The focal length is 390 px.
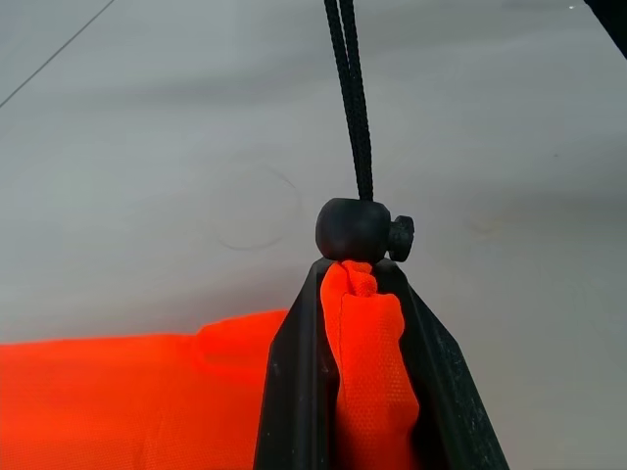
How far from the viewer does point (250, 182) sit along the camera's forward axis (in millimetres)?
188

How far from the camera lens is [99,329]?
143 mm

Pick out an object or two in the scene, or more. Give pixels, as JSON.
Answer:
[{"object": "black cord stopper", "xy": [358, 229]}]

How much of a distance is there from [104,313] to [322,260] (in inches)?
3.98

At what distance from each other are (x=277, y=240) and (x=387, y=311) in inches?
4.09

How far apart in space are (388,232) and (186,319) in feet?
0.299

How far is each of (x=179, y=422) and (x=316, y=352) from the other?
7.8cm

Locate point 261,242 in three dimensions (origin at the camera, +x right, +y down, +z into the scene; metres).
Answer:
(-0.022, 0.003, 0.164)

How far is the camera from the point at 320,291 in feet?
0.272

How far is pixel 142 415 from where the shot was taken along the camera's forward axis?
0.122 m

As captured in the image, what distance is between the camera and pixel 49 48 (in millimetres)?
304

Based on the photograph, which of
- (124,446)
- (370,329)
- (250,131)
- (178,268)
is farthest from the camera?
(250,131)

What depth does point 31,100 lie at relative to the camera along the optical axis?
0.845 ft

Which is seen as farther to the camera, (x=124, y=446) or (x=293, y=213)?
(x=293, y=213)

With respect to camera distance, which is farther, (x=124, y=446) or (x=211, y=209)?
(x=211, y=209)

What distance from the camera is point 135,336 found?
0.459 ft

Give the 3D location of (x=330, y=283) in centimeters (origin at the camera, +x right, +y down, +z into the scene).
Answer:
(0.3, 0.9, 7.5)

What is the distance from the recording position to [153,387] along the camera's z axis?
0.414 ft
